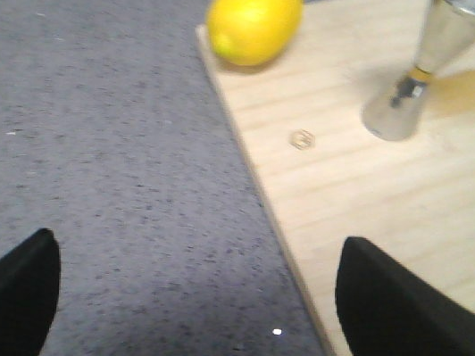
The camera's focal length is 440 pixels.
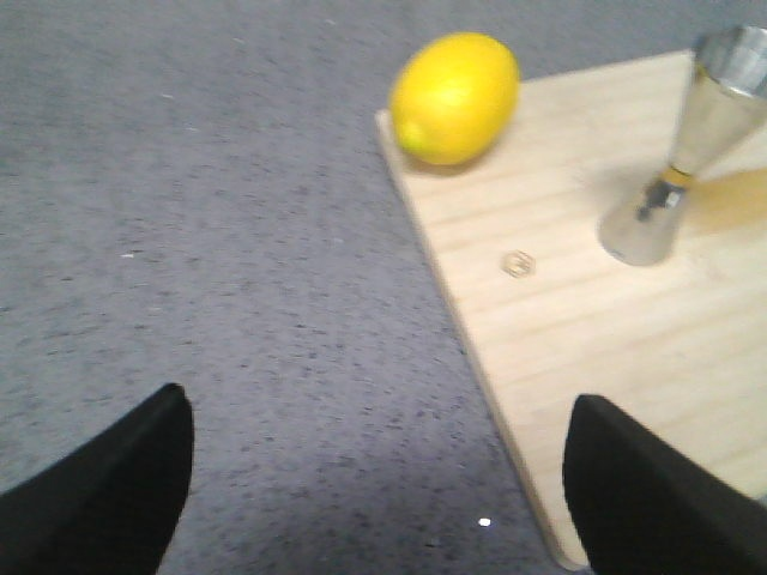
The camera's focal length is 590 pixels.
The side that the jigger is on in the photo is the right.
